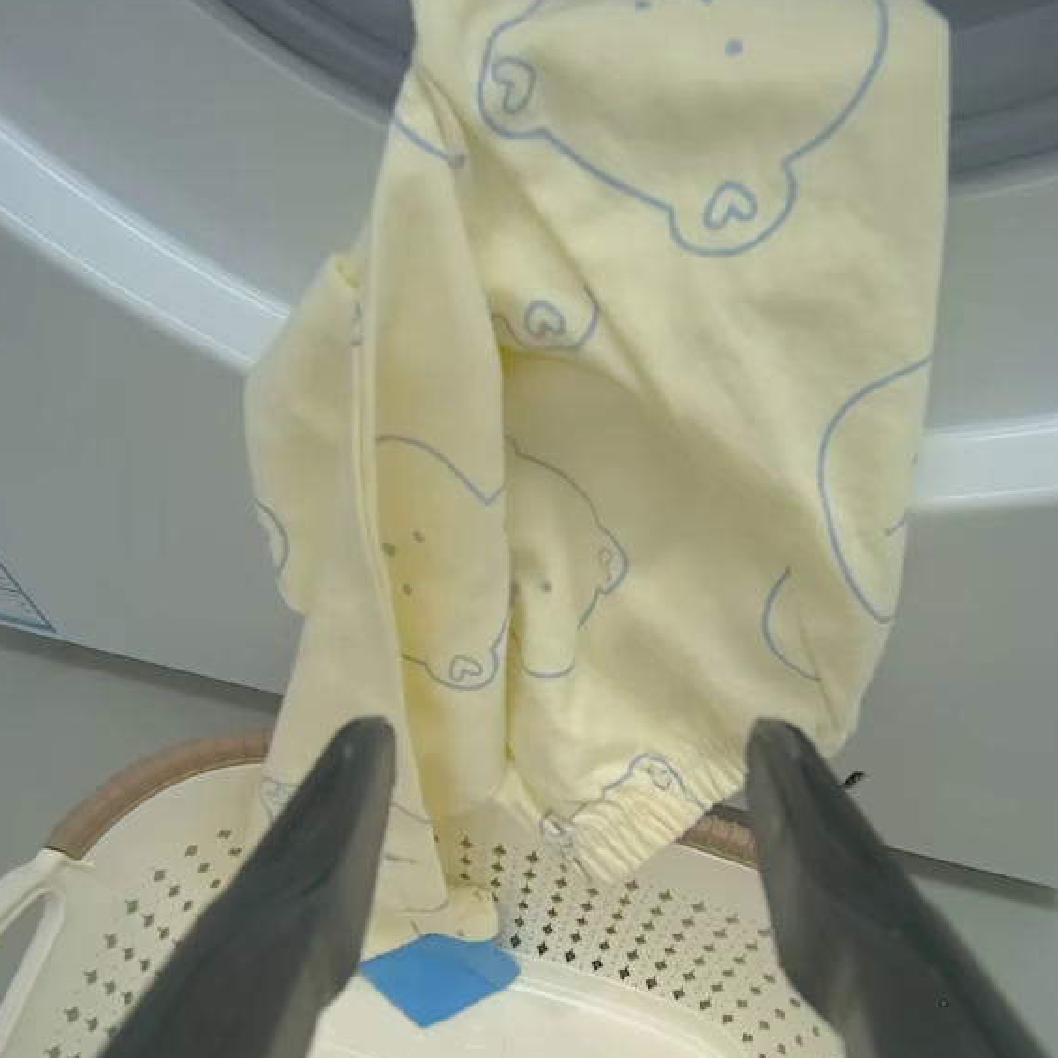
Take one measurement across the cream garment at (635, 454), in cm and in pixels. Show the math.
Physical size ~ 15.5 cm
Edges: (251, 454), (912, 454)
Size in the image = 912 - 251 = 661 px
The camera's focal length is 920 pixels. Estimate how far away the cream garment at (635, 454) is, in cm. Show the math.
Distance from the camera = focal length * physical size / size in the image = 920 * 15.5 / 661 = 21.6 cm
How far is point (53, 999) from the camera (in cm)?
28.0
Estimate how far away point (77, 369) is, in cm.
26.1
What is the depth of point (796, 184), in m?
0.174
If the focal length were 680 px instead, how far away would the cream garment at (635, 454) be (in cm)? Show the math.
Distance from the camera = focal length * physical size / size in the image = 680 * 15.5 / 661 = 15.9 cm
